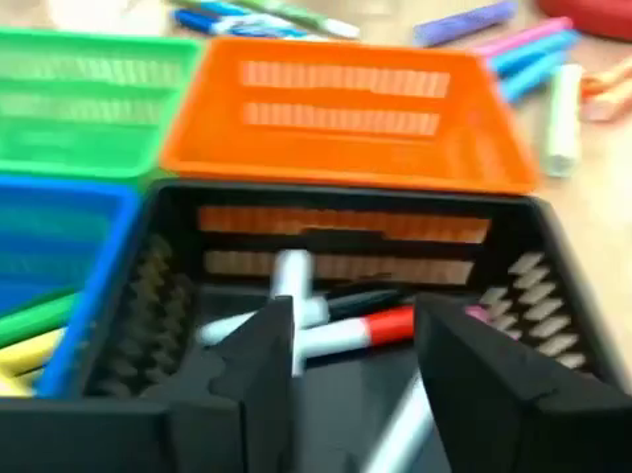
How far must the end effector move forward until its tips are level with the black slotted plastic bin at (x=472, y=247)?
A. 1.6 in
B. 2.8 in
B
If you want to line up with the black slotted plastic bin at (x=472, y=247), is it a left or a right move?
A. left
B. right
B
